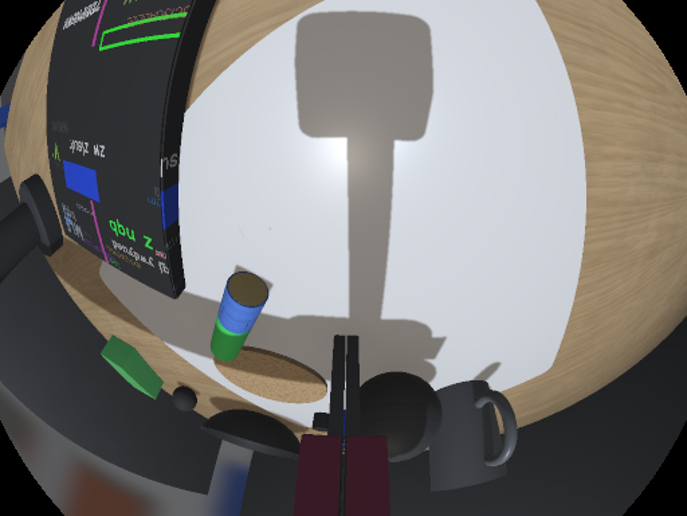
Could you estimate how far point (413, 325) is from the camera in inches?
4.92

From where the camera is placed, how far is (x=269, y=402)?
0.747 ft

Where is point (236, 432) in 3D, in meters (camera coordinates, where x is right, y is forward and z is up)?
(-0.126, 0.206, -0.205)

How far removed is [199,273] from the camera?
0.115 meters

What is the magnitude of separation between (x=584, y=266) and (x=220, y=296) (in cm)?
22.8

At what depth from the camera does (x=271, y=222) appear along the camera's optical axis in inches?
3.68

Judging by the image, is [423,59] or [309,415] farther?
[309,415]

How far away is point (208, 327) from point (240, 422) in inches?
6.80

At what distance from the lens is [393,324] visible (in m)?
0.125

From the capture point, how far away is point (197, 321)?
0.144 meters

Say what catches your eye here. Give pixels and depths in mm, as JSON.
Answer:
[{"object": "bowl", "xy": [254, 432], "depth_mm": 214}, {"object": "mug", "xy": [471, 437], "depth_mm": 127}, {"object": "cap", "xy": [321, 422], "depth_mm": 218}, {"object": "ball", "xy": [400, 413], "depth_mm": 110}, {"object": "block", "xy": [132, 366], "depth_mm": 209}, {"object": "coaster", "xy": [273, 376], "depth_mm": 171}]

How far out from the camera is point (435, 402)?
0.120 metres

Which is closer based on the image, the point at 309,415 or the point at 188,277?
the point at 188,277

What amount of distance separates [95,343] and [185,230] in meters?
0.555

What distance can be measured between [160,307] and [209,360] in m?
0.072

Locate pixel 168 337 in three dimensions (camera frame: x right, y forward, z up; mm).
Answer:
(-164, 169, -75)

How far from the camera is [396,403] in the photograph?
0.377 feet
